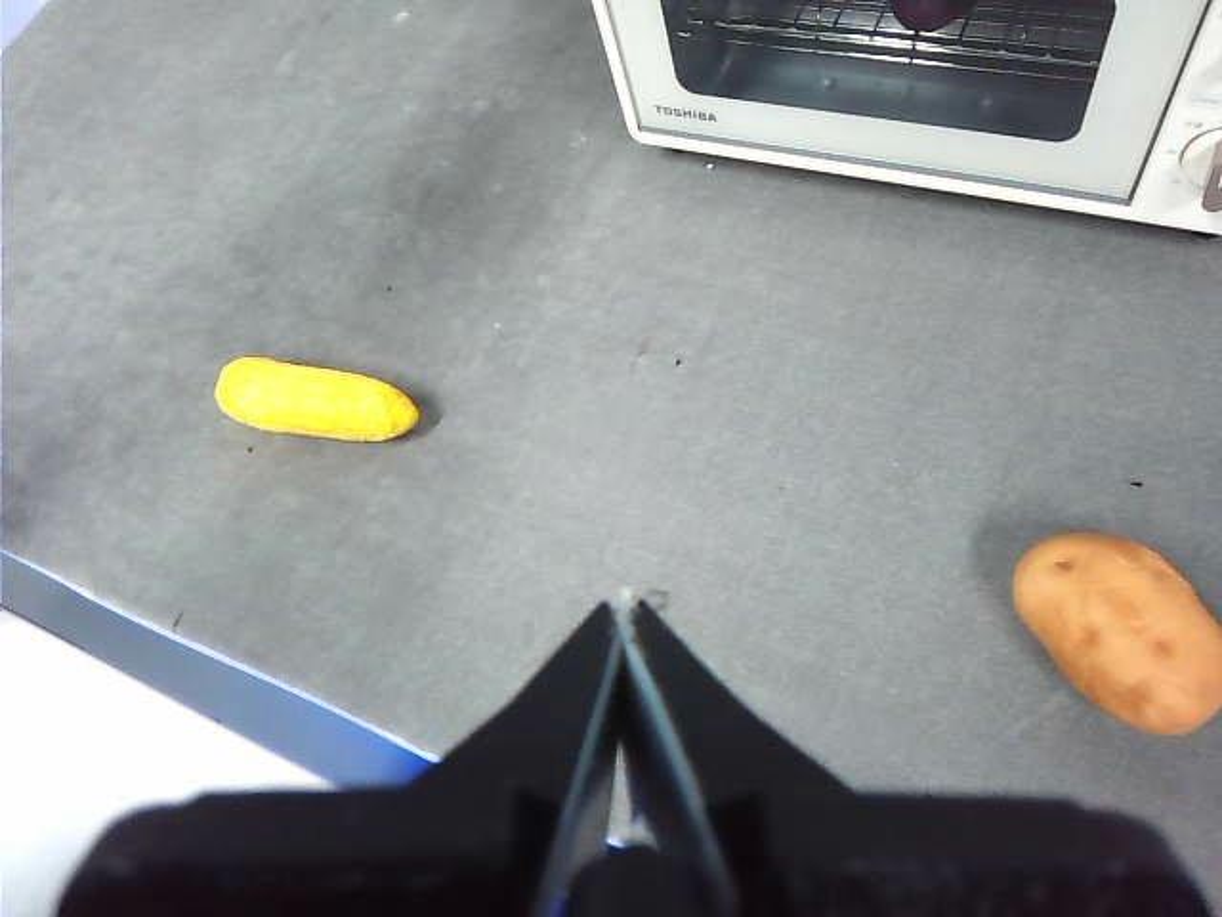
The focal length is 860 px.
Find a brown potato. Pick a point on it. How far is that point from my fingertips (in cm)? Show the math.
Where the fingertips would meet: pixel (625, 622), depth ≈ 13.4 cm
Brown potato: pixel (1117, 616), depth ≈ 35.2 cm
Ahead = object depth - fingertip depth = 35.2 - 13.4 = 21.8 cm
Right of the fingertips ≈ 20.0 cm
Down from the fingertips ≈ 3.9 cm
Total distance = √(ahead² + right² + down²) = √(21.8² + 20.0² + 3.9²) = 29.8 cm
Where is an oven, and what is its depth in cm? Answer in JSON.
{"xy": [1054, 104], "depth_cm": 42.6}
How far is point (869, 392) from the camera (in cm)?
48.1
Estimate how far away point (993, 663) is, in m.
0.41
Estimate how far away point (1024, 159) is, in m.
0.46
